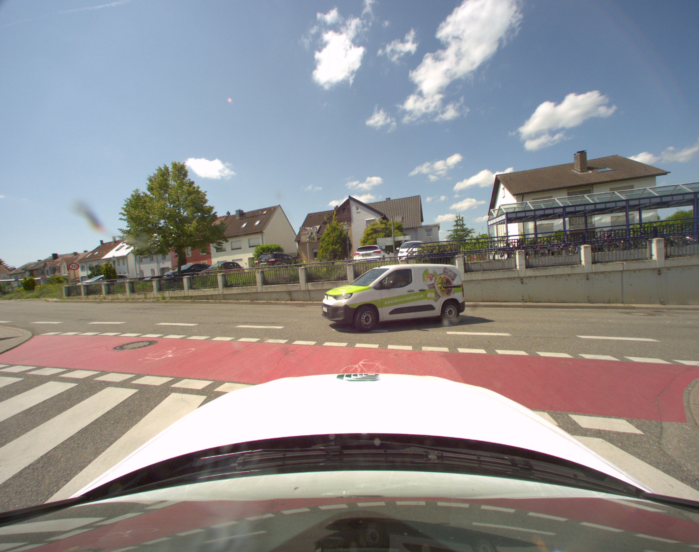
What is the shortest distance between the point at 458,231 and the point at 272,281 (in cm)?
4635

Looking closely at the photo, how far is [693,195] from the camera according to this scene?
12.5m

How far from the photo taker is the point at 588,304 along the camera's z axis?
35.6 ft

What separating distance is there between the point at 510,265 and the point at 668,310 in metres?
5.64

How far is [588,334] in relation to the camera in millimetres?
6308

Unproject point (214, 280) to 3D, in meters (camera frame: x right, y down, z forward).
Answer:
(-8.21, 0.38, 15.35)

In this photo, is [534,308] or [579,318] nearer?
[579,318]

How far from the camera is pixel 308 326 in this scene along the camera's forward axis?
759 cm

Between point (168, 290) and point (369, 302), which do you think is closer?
point (369, 302)

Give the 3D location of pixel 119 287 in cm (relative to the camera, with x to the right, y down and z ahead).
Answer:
(-1791, 99, 1990)

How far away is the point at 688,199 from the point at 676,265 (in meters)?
5.13

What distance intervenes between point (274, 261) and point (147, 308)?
7.13 m

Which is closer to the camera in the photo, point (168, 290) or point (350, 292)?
point (350, 292)

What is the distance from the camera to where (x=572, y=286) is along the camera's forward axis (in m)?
11.3

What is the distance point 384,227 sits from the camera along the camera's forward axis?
27169mm

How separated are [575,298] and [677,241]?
7.03 m

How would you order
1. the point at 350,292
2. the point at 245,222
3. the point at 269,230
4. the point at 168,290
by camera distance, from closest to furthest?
1. the point at 350,292
2. the point at 168,290
3. the point at 269,230
4. the point at 245,222

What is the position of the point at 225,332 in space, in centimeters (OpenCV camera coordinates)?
(-345, 152, 699)

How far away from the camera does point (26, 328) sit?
349 inches

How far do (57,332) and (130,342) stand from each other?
3.71 m

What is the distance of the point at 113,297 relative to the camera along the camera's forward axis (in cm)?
1750

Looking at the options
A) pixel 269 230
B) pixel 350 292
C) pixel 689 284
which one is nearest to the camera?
pixel 350 292

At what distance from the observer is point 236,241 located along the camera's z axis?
41743mm
